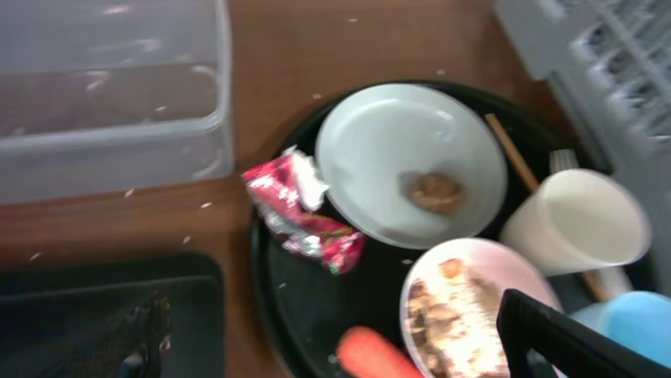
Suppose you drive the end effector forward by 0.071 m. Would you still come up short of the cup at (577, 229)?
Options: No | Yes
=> Yes
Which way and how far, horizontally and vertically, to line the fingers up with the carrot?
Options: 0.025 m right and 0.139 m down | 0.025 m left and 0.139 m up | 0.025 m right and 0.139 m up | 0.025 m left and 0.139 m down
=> 0.025 m right and 0.139 m down
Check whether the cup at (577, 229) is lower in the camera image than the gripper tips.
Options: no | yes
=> no
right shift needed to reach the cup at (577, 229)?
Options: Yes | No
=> Yes
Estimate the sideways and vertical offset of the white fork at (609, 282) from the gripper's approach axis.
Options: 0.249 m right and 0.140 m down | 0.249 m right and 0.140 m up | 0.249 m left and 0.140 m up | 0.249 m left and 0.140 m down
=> 0.249 m right and 0.140 m down
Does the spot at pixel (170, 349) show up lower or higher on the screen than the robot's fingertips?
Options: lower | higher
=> lower
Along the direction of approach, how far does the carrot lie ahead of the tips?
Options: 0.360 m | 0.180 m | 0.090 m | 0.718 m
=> 0.090 m
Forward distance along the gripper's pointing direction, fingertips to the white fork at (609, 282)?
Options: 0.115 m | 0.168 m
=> 0.168 m
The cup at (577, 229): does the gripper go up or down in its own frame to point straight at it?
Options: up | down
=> down
